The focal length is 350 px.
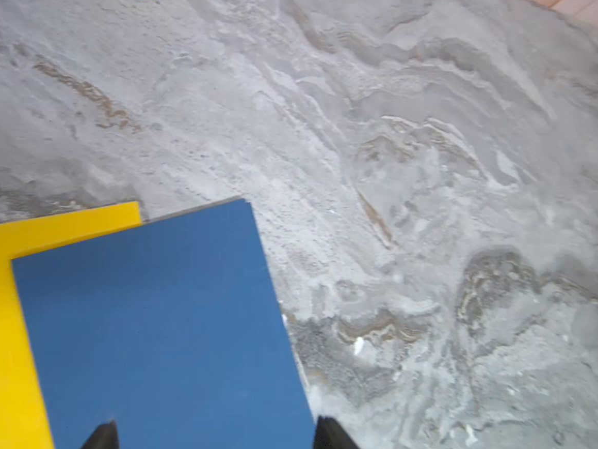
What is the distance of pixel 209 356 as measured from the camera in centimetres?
20.1

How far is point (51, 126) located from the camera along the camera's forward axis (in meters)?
0.181

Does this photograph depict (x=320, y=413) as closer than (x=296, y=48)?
Yes

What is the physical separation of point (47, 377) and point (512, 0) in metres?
0.595

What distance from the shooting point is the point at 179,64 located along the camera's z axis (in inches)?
9.31

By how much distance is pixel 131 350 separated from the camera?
0.177 m

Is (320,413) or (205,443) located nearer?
(205,443)

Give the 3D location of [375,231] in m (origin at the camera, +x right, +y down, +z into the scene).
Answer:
(0.056, 0.006, 0.295)

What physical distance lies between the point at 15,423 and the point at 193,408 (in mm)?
92

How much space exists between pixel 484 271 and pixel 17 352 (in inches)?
14.18

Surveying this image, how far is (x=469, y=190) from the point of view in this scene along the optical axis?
0.365 m

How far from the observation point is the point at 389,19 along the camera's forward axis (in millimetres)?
367

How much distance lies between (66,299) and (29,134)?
0.307ft

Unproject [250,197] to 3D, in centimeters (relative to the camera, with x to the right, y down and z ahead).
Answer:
(-3.6, -1.7, 24.3)

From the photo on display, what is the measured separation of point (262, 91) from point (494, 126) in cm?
25.9

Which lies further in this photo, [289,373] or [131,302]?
[289,373]

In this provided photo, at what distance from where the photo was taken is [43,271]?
0.529 ft

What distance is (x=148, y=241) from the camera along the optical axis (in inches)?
7.73

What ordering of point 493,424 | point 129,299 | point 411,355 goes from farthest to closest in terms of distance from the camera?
point 493,424 → point 411,355 → point 129,299

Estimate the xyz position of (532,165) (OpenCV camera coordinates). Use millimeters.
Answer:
(229, -56, 427)

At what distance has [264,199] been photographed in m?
0.248

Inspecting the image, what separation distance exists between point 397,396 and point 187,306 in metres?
0.166

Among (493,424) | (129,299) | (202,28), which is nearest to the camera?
(129,299)
